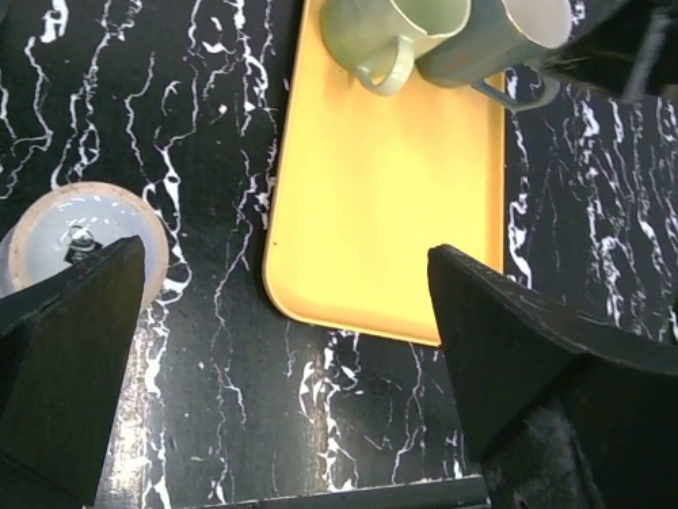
Question: With left and right reversed by mistake, which of the pale grey ceramic mug at pixel (521, 10) or the pale green mug at pixel (362, 19) would be picked as 'the one on the left'? Return JSON.
Answer: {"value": "the pale grey ceramic mug"}

Question: To bring the pale grey ceramic mug at pixel (521, 10) within the gripper's grasp, should the gripper travel toward the camera image's left side? Return JSON.
Answer: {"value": "no"}

